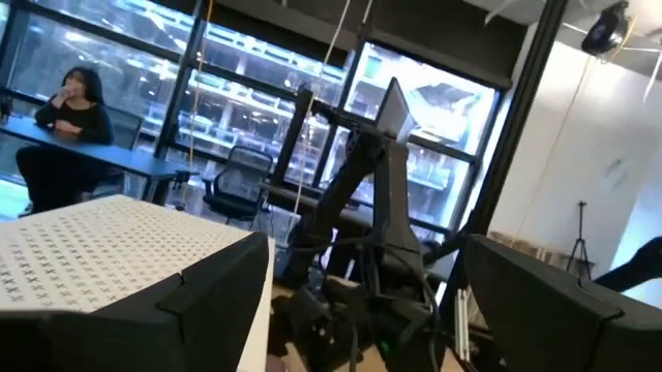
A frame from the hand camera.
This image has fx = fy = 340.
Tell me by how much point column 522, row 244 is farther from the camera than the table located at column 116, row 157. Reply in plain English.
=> Close to 125 cm.
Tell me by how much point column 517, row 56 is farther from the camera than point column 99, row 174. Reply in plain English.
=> Close to 89 cm.
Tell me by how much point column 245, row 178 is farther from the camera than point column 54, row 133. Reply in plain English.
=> Close to 109 cm.
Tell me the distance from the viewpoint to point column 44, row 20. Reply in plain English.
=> The camera is 313 cm from point column 44, row 20.
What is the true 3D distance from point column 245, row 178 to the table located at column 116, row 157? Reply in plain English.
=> Just about 130 cm.
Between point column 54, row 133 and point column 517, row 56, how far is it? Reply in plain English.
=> approx 407 cm
